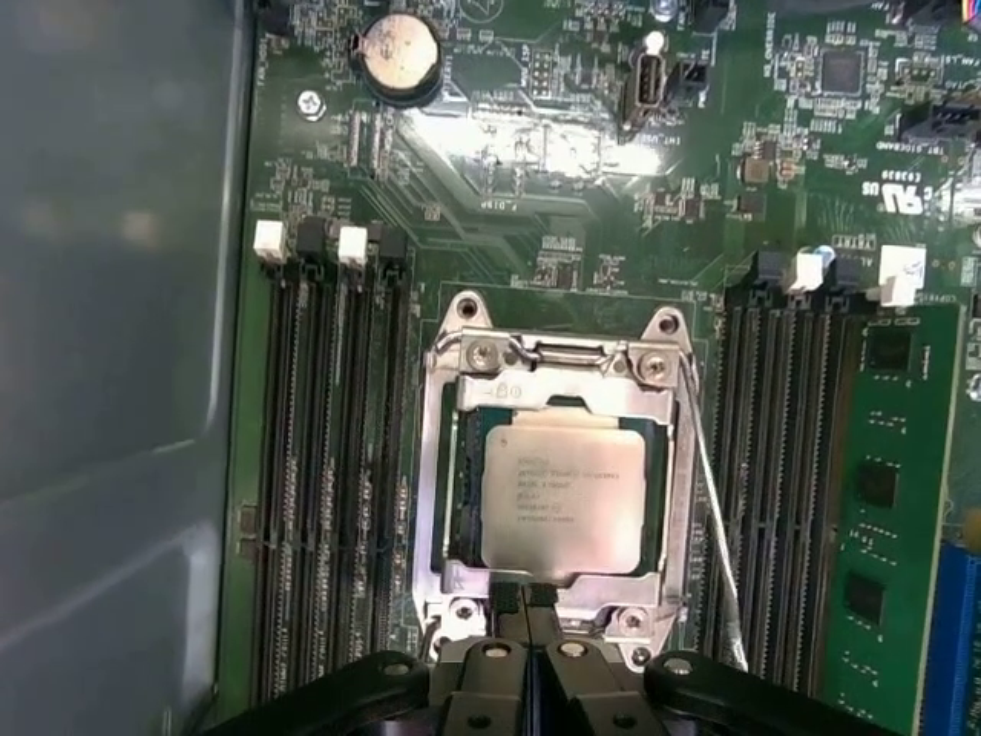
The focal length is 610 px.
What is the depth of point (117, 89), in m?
0.109
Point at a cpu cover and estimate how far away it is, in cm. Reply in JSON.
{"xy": [437, 508], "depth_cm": 16.6}
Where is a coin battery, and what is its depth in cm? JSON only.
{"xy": [396, 57], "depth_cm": 15.9}
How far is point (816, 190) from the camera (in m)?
0.169
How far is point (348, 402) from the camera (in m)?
0.165
